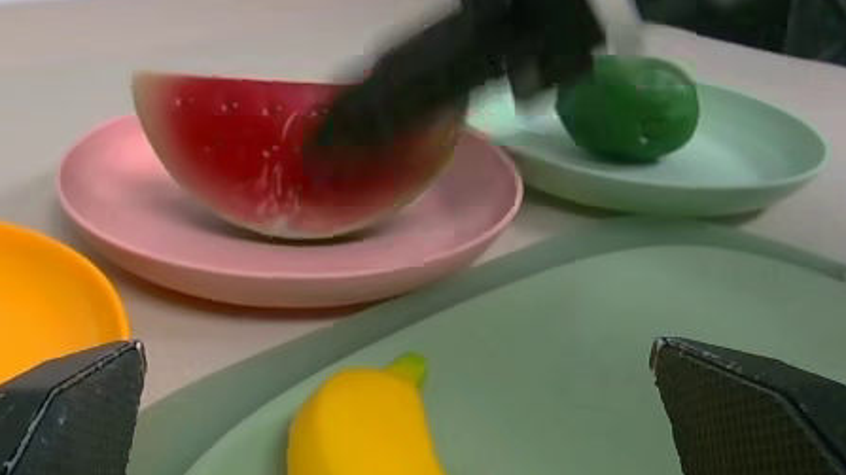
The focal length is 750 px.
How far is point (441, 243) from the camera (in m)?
0.308
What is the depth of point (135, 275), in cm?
28.1
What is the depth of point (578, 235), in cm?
33.6
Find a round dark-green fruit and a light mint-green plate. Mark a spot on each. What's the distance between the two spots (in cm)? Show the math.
Round dark-green fruit: at (633, 105), depth: about 37.3 cm
Light mint-green plate: at (761, 165), depth: about 39.7 cm
Difference in the image plane: about 8.4 cm
Depth difference = 39.7 - 37.3 = 2.4 cm
Distance = sqrt(difference in the image plane^2 + depth difference^2) = sqrt(8.4^2 + 2.4^2) = 8.7 cm
